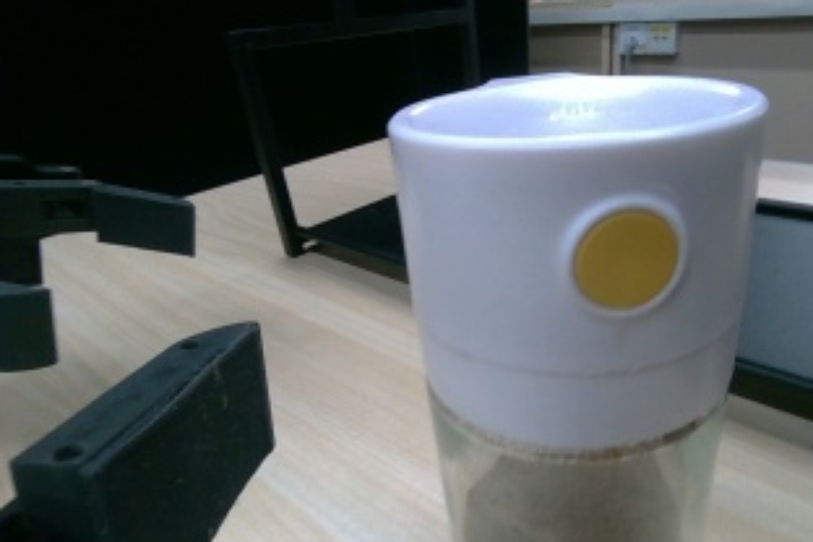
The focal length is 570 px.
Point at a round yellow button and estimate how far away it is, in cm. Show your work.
Pixel: (626, 254)
Edge pixels: (587, 298), (666, 219)
Apparent size = sqrt((666 - 587)^2 + (298 - 219)^2) = 112 px
Actual size: about 1.5 cm
Distance from the camera = focal length * actual size / apparent size = 570 * 1.5 / 112 = 7.6 cm
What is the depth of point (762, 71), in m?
1.50
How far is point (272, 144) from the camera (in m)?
0.36
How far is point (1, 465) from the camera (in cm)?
22.3
